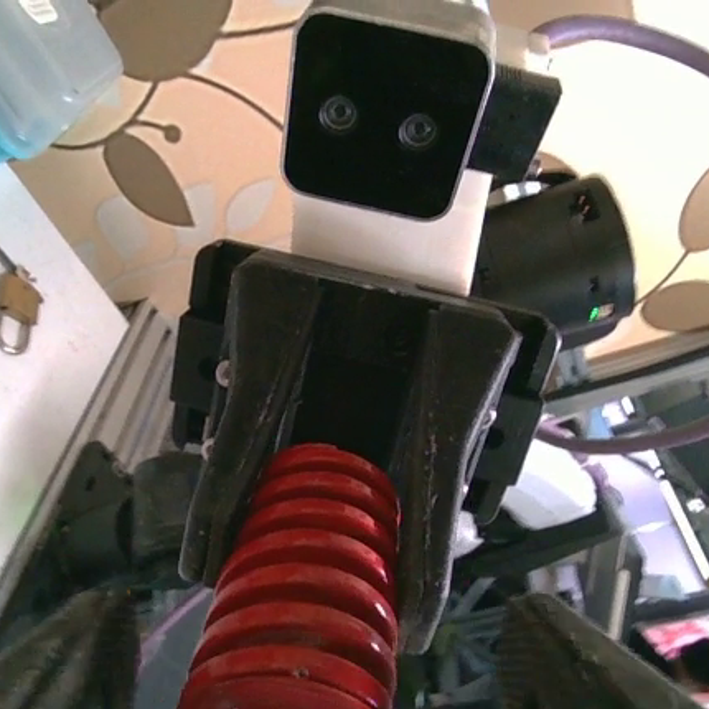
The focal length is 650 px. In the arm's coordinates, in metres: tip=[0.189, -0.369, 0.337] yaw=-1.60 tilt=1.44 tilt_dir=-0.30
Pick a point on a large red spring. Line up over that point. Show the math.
Large red spring: at (284, 708)
Where the gripper would land: (326, 629)
Gap right in the image ~ -0.007 m
Gap up in the image ~ -0.013 m
Image right, in the arm's axes = (cos(yaw), sin(yaw)) = (cos(-1.60), sin(-1.60)) = (-0.029, -1.000)
Image up, in the arm's axes = (-sin(yaw), cos(yaw)) = (1.000, -0.029)
Move = gap right * image right + gap up * image up = -0.007 * (-0.029, -1.000) + (-0.013) * (1.000, -0.029) = (-0.013, 0.007) m
New position = tip + move = (0.189, -0.369) + (-0.013, 0.007) = (0.176, -0.362) m
Distance to move = sqrt((-0.013)**2 + 0.007**2) = 0.015 m
Lined up to begin with (within 0.02 m)? 0.015 < 0.02, so yes
